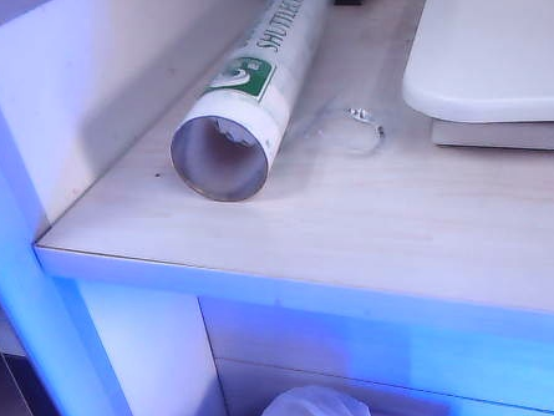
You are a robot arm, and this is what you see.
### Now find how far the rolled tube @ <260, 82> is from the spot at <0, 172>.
~18.3 centimetres

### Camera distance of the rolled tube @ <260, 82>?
~42.3 centimetres

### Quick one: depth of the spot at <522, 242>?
~34.2 centimetres

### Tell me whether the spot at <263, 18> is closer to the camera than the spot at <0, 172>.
No

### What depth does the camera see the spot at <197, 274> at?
~36.2 centimetres

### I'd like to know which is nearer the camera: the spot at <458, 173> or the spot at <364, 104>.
The spot at <458, 173>

